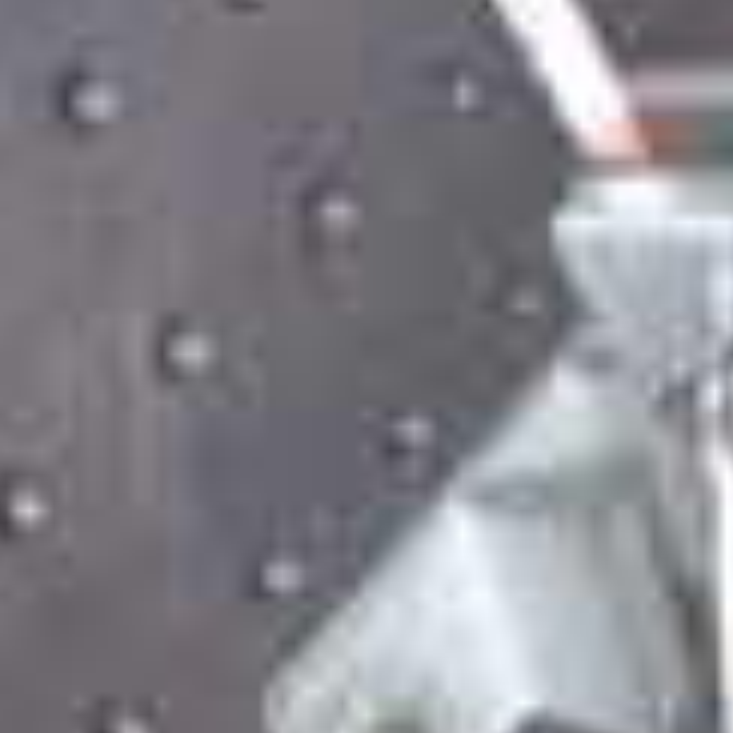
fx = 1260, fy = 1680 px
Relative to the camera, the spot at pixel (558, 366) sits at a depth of 0.18 m.
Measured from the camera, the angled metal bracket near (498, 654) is 0.18 m away.
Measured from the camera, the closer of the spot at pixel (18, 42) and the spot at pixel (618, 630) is the spot at pixel (18, 42).
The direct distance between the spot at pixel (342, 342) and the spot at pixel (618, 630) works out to 0.04 m.
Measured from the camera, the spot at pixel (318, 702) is 0.16 m away.
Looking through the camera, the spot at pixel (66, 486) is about 0.14 m away.
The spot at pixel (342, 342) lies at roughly 0.16 m from the camera.
